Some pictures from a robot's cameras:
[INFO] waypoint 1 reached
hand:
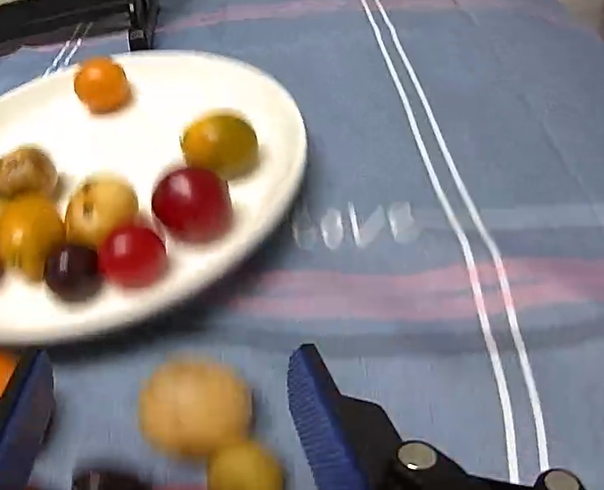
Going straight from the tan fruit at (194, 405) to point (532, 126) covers 0.27 meters.
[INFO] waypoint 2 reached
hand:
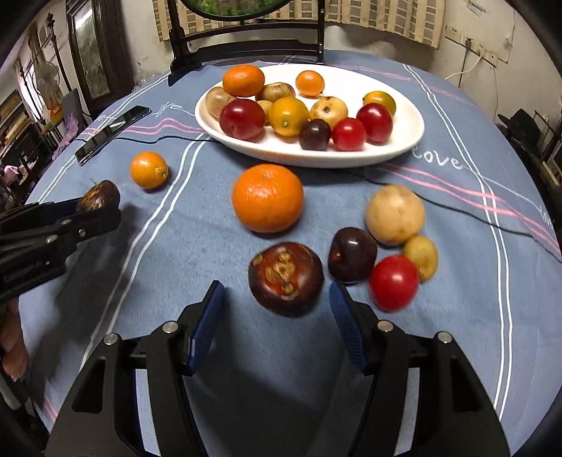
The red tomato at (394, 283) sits 0.10 meters from the camera.
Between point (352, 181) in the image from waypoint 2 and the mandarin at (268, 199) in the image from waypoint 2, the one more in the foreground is the mandarin at (268, 199) in the image from waypoint 2.
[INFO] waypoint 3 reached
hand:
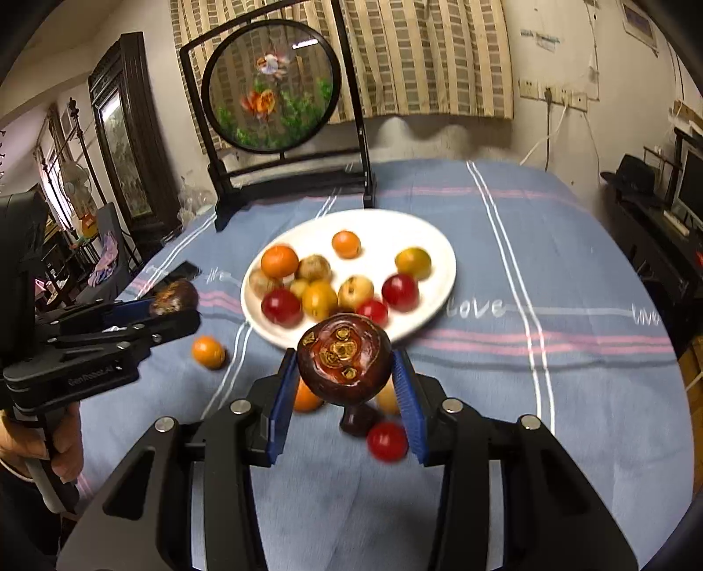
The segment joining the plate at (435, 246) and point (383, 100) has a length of 0.88 meters.
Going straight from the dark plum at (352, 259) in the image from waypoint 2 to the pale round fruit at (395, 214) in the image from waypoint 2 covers 0.04 meters.
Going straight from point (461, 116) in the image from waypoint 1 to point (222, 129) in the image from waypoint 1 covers 0.16 meters.
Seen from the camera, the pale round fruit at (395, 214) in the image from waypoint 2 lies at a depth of 0.11 meters.
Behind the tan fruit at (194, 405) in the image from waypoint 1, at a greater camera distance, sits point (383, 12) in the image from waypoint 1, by 0.26 meters.
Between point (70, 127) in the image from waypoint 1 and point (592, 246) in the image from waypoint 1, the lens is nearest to point (592, 246) in the image from waypoint 1.
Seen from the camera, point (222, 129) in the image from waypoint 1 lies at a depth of 0.27 meters.
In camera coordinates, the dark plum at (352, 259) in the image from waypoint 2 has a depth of 0.11 meters.
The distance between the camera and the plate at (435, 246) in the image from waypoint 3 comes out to 0.32 meters.
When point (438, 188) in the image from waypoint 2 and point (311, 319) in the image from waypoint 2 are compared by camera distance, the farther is point (438, 188) in the image from waypoint 2.
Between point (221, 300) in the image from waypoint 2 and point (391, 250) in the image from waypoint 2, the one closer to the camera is point (221, 300) in the image from waypoint 2.
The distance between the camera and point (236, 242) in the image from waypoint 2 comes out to 0.14 meters.
